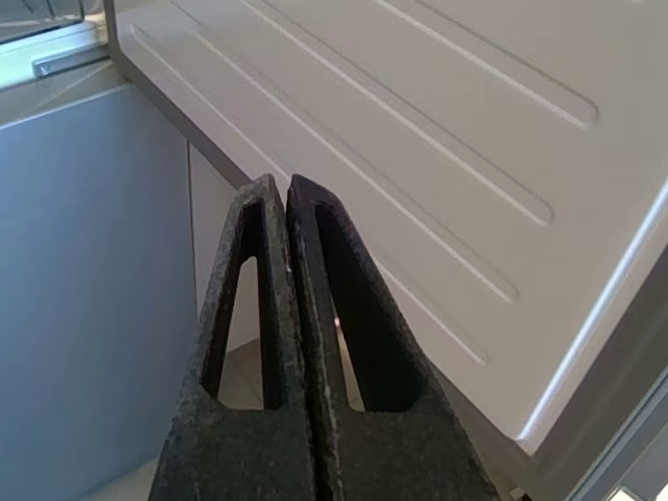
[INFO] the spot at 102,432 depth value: 110 cm
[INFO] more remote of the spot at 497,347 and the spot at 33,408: The spot at 33,408
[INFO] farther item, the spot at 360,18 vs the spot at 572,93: The spot at 360,18
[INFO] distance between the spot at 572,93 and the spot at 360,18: 13 cm
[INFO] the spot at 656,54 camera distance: 27 cm
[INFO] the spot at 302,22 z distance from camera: 42 cm
